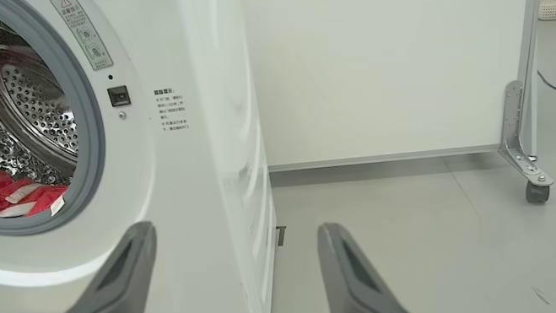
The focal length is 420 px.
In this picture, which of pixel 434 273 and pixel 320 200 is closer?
pixel 434 273

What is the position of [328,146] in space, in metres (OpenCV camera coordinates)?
(0.129, -0.026, 1.192)

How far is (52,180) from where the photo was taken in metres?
0.637

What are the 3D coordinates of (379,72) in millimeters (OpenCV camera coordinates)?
(237, -200, 1114)

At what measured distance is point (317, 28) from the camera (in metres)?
1.079

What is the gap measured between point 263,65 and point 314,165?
0.310 meters

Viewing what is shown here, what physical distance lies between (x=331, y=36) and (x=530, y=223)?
617mm

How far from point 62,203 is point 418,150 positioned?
3.076ft

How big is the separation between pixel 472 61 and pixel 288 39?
43.5cm

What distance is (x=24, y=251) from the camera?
0.560 metres

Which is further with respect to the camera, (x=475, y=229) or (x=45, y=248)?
(x=475, y=229)

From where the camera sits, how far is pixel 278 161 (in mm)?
1217

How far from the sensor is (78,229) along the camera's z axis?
21.43 inches

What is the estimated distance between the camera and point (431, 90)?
1.126 m

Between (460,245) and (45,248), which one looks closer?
(45,248)

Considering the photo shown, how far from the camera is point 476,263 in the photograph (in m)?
0.870

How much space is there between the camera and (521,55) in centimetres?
108.9

